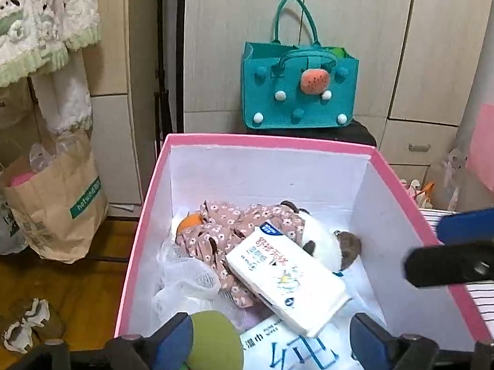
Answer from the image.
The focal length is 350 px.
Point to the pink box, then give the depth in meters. column 273, row 141, 0.324 m
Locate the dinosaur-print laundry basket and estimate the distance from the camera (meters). dinosaur-print laundry basket not visible
